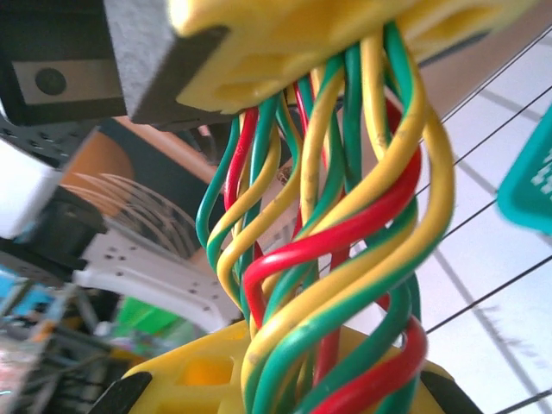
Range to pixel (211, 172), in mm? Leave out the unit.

664

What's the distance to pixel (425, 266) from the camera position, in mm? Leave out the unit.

444

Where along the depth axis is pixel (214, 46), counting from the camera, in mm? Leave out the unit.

36

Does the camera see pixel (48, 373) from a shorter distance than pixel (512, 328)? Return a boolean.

false

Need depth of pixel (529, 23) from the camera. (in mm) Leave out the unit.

540

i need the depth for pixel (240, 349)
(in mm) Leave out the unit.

72

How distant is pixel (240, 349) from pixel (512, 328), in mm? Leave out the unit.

362

